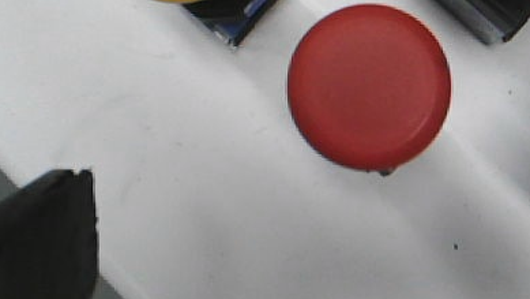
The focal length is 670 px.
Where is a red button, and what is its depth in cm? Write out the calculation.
Position in the image: (368, 71)
Edges: (311, 29), (426, 145)
Span in the image = sqrt((426 - 311)^2 + (145 - 29)^2) = 163 px
Real span: about 3.8 cm
Distance = focal length * real span / span in the image = 670 * 3.8 / 163 = 15.6 cm
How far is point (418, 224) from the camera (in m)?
0.221
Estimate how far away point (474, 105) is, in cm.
22.6
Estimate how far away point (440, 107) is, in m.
0.153
